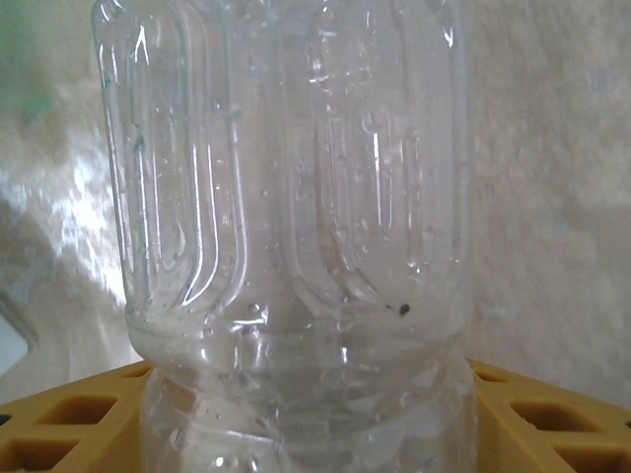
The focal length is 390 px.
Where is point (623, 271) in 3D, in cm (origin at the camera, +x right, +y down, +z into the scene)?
(8.0, 1.0, 9.9)

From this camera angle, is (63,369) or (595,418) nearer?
(595,418)

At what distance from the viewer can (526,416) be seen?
71 mm

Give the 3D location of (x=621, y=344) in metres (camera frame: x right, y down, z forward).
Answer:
(0.080, 0.029, 0.100)

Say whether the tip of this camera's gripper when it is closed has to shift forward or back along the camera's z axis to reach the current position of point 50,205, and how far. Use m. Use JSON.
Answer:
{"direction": "forward", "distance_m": 0.022}

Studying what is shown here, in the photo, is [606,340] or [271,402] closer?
[271,402]

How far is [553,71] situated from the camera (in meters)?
0.098

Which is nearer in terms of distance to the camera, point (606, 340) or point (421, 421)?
point (421, 421)

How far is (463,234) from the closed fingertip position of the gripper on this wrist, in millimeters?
52

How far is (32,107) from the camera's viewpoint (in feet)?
0.374

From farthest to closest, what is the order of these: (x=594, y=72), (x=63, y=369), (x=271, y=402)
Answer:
(x=63, y=369) → (x=594, y=72) → (x=271, y=402)

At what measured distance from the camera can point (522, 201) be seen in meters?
0.101

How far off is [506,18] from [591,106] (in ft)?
0.103

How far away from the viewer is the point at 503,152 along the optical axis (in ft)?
0.330

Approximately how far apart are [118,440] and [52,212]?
0.082m

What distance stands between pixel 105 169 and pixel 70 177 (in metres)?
0.011

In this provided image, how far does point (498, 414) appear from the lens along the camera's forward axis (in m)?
0.065

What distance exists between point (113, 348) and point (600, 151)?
145mm

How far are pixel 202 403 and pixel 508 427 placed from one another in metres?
0.050

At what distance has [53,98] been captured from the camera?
0.371ft

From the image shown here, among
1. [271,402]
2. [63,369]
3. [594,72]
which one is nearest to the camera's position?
[271,402]

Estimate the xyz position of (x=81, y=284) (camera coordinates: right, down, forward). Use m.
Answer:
(-0.070, 0.015, 0.116)

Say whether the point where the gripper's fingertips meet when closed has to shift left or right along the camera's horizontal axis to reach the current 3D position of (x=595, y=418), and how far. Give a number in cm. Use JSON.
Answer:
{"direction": "right", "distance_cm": 4.6}

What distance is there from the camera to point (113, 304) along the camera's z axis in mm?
115

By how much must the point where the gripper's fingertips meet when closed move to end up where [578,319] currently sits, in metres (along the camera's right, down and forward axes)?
(0.069, -0.011, 0.007)

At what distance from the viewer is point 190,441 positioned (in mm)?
63

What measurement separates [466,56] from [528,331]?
74 millimetres
